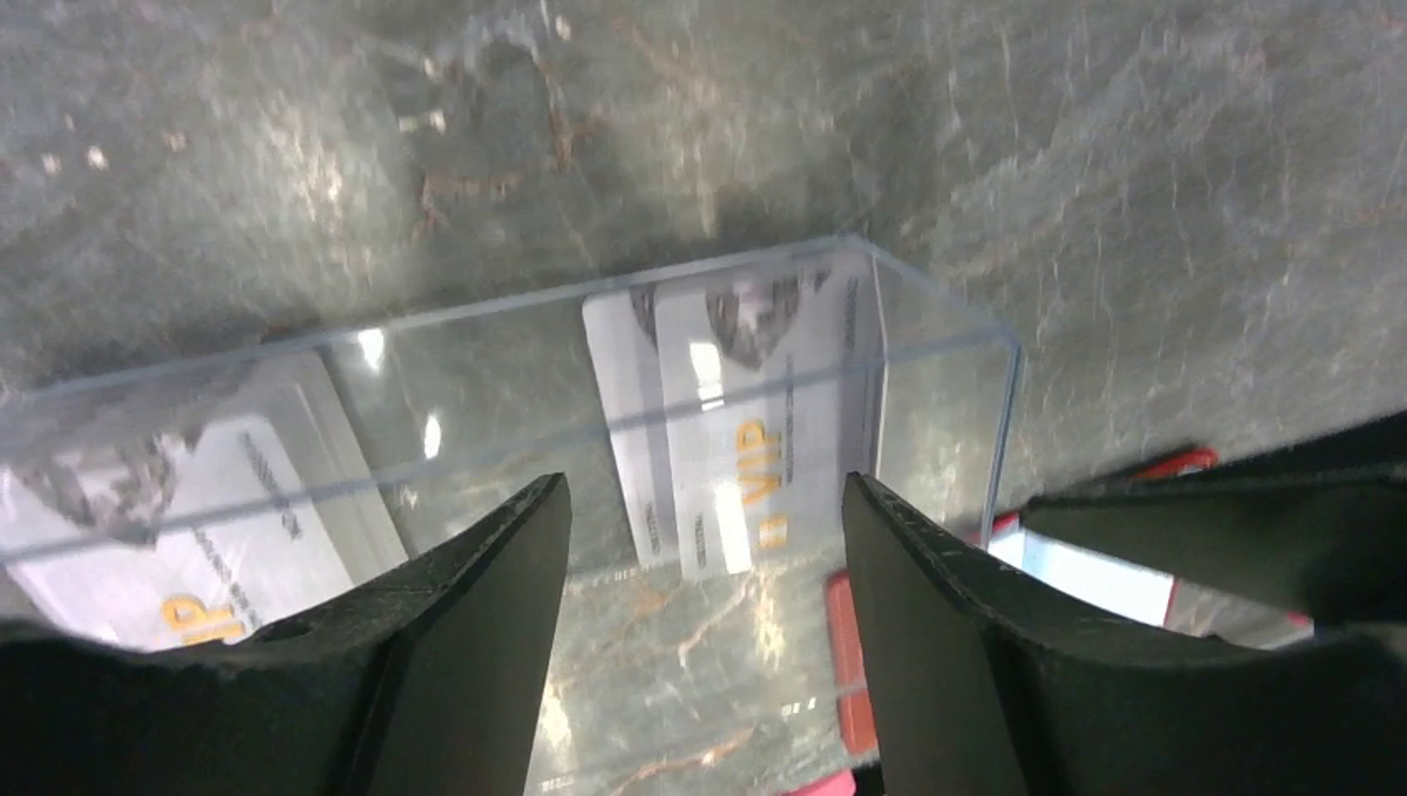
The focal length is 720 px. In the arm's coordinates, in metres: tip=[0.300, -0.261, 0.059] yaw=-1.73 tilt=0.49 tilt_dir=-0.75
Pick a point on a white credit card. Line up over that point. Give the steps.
White credit card: at (778, 335)
Going straight down, the gripper lands at: (654, 388)
Gap right in the image ≈ 0.035 m
Gap up in the image ≈ 0.011 m
Image right, in the arm's axes = (cos(yaw), sin(yaw)) = (cos(-1.73), sin(-1.73)) = (-0.159, -0.987)
Image up, in the arm's axes = (-sin(yaw), cos(yaw)) = (0.987, -0.159)
Move = gap right × image right + gap up × image up = 0.035 × (-0.159, -0.987) + 0.011 × (0.987, -0.159) = (0.005, -0.036) m
Goal = tip + move = (0.300, -0.261) + (0.005, -0.036) = (0.305, -0.297) m
Distance to move = √(0.005² + (-0.036)²) = 0.036 m
Already lined up (within 0.02 m)? 0.036 ≥ 0.02, so no
